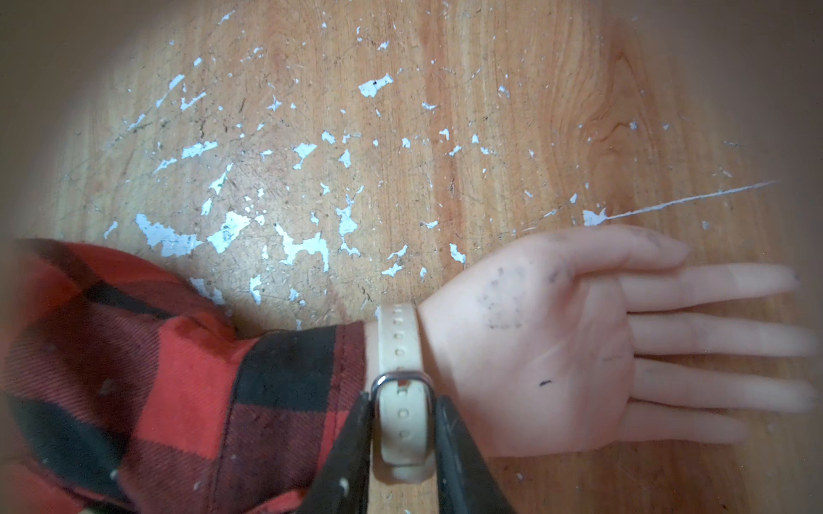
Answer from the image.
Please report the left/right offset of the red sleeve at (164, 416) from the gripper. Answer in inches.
Left by 2.9in.
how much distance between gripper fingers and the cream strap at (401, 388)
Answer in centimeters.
1.7cm.
